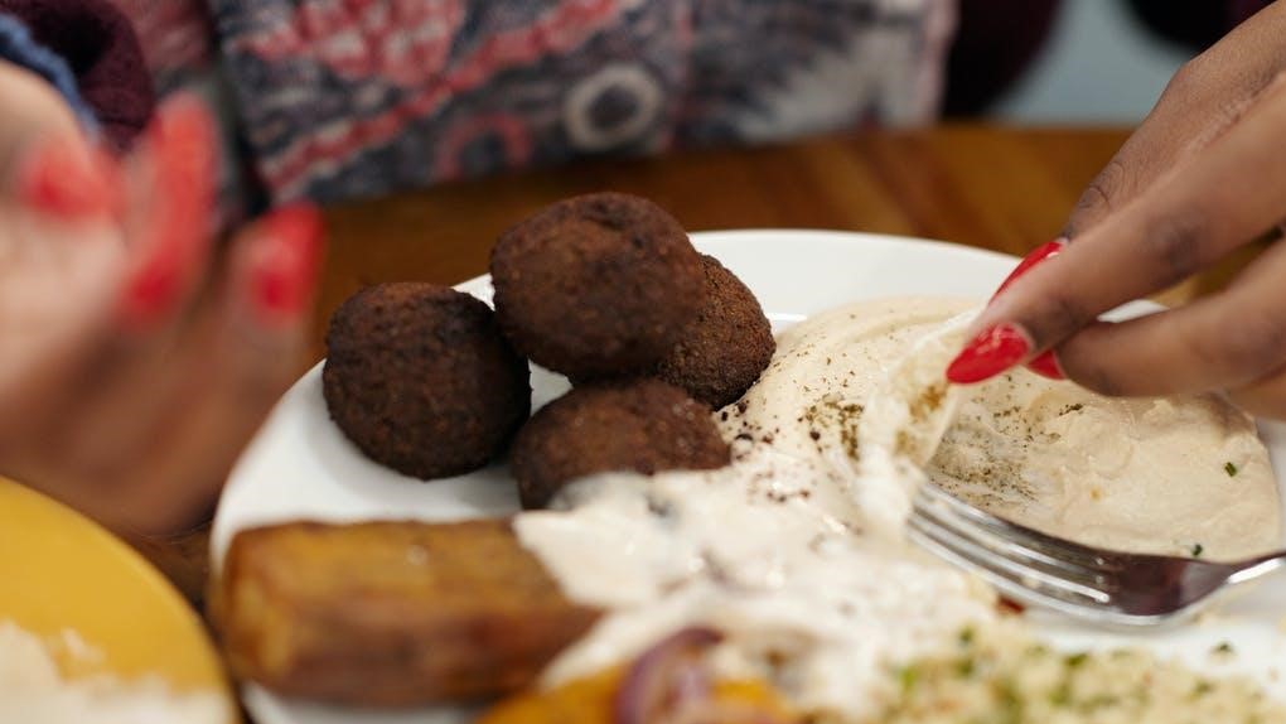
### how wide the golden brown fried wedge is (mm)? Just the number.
34

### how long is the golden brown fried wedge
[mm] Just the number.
72

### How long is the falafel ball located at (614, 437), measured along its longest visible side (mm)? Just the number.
43

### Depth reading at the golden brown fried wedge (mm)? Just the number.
398

